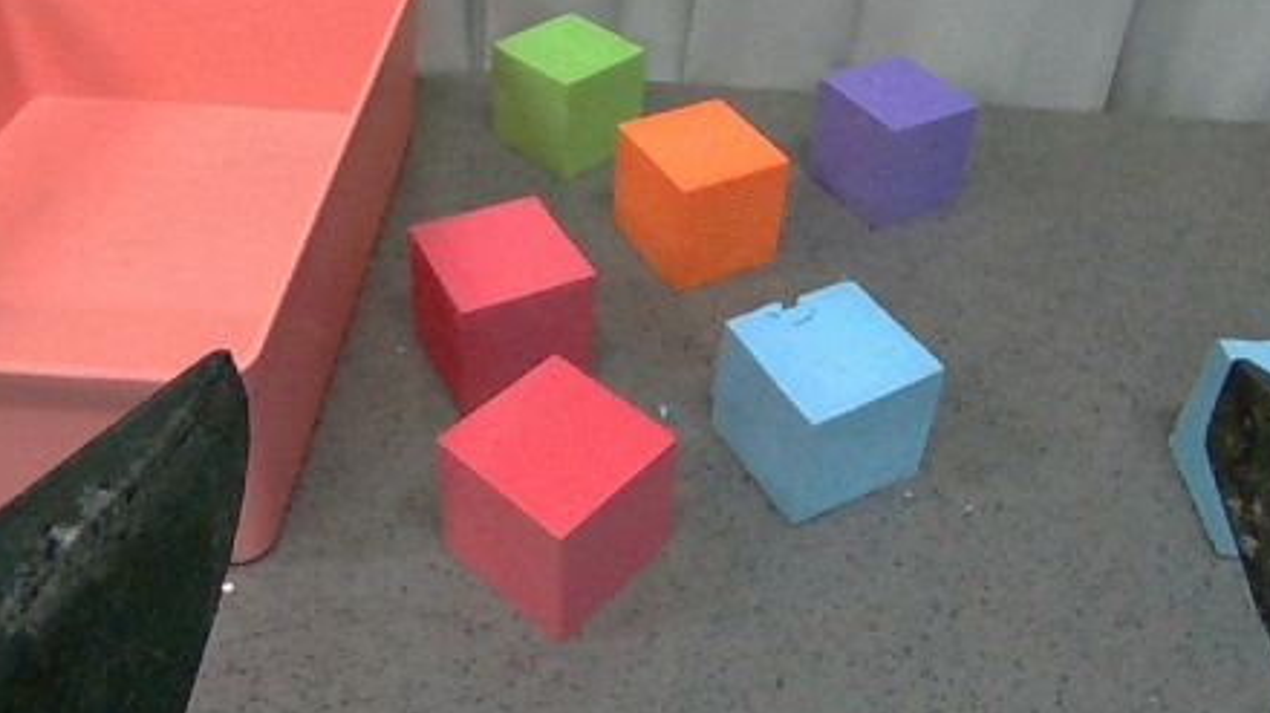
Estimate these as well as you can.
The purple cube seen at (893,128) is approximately 8.0 cm in width.
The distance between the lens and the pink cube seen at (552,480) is 37.7 cm.
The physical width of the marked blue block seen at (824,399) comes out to 8.7 cm.
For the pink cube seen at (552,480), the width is 8.1 cm.
